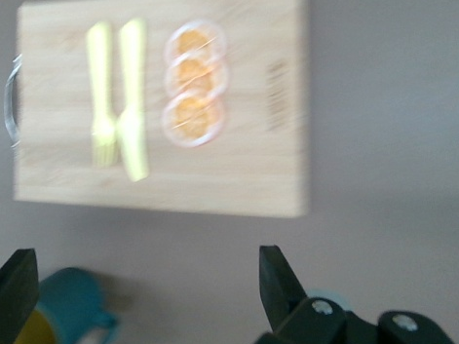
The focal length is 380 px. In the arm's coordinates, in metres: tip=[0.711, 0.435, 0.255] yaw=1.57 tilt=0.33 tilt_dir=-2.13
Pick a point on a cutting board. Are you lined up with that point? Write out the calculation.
Cutting board: at (250, 172)
Spot straight below the gripper: (225, 186)
Gap right in the image ≈ 0.026 m
Gap up in the image ≈ 0.013 m
Image right, in the arm's axes = (cos(yaw), sin(yaw)) = (cos(1.57), sin(1.57)) = (0.001, 1.000)
Image up, in the arm's axes = (-sin(yaw), cos(yaw)) = (-1.000, 0.001)
Move = gap right × image right + gap up × image up = 0.026 × (0.001, 1.000) + 0.013 × (-1.000, 0.001) = (-0.013, 0.026) m
New position = tip + move = (0.711, 0.435) + (-0.013, 0.026) = (0.698, 0.461) m
Distance to move = √((-0.013)² + 0.026²) = 0.029 m
Lined up (within 0.02 m)? 0.029 ≥ 0.02, so no
